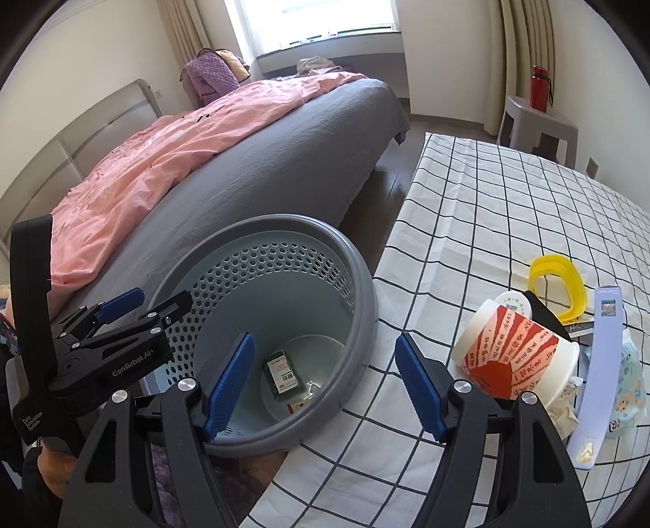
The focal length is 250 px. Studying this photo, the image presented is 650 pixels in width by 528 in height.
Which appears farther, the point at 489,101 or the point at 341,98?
the point at 489,101

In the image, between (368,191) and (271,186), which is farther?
(368,191)

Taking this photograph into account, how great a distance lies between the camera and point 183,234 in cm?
32.7

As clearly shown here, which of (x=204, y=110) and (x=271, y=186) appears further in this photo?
(x=204, y=110)

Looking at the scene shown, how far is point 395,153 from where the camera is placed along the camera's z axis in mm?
1316

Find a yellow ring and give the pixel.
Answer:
(556,284)

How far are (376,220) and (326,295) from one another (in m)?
0.732

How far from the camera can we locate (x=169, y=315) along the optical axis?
0.483 ft

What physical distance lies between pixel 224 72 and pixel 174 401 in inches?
77.97

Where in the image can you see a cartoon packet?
[630, 389]

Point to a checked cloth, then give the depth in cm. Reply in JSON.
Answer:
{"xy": [488, 210], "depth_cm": 26.2}

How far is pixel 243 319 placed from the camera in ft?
1.257

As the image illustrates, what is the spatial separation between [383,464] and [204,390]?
0.136 metres

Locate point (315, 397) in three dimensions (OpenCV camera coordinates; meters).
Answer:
(-0.007, 0.083, 0.151)

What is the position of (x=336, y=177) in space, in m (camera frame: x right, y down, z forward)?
(0.027, -0.238, 0.601)

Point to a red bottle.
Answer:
(540, 88)

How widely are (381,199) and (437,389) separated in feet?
3.580

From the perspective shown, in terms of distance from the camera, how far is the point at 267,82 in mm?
1037

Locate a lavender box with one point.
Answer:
(601,365)

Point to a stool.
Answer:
(540, 121)

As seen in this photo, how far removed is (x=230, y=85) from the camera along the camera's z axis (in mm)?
1313

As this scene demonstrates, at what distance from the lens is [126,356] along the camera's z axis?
0.094m

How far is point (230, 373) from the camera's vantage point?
86 mm
